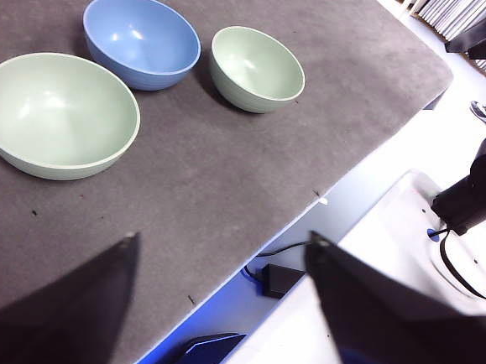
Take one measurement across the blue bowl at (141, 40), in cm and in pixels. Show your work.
Real size ≈ 13.6 cm
Opposite edges: (90, 2), (186, 74)
Size in the image = √((186 − 90)² + (74 − 2)²) = 120 px
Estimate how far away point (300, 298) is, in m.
0.398
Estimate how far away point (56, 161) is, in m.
0.367
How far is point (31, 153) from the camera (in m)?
0.360
